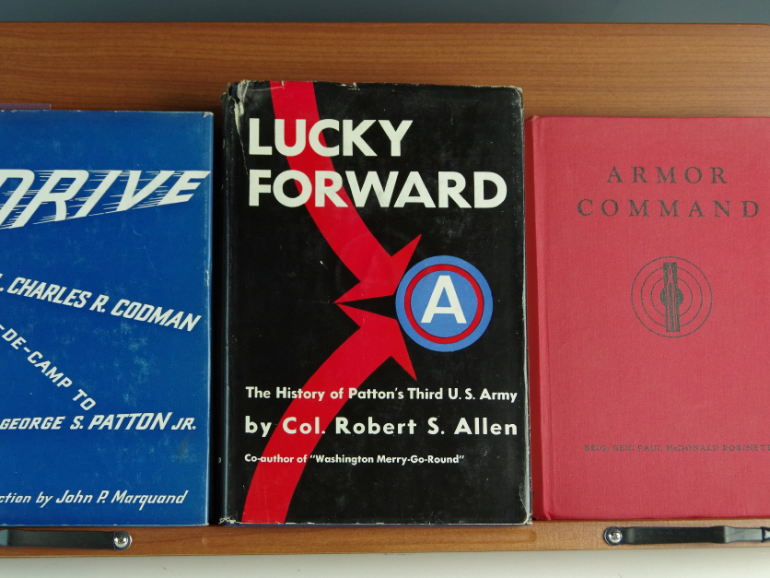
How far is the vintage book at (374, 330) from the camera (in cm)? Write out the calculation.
Opposite edges: (374, 84), (377, 525)
True span ≈ 22.6 cm
Apparent span = √((377 - 374)² + (525 - 84)²) = 441 px
Focal length ≈ 1380 px
Distance from the camera = focal length · true span / apparent span = 1380 · 22.6 / 441 = 70.7 cm
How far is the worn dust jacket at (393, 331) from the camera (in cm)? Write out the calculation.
Opposite edges: (368, 84), (368, 525)
True span ≈ 22.6 cm
Apparent span = 525 - 84 = 441 px
Distance from the camera = focal length · true span / apparent span = 1380 · 22.6 / 441 = 70.7 cm
